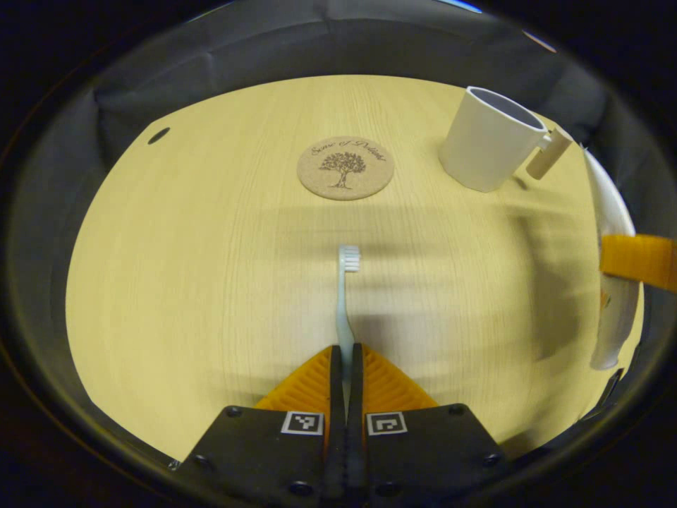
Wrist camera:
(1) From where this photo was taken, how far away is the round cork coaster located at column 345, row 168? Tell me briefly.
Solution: Approximately 19.5cm.
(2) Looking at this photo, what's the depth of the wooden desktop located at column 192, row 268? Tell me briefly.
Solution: Maybe 16.7cm.
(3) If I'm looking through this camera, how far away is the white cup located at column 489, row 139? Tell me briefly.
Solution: The camera is 12.7cm from the white cup located at column 489, row 139.
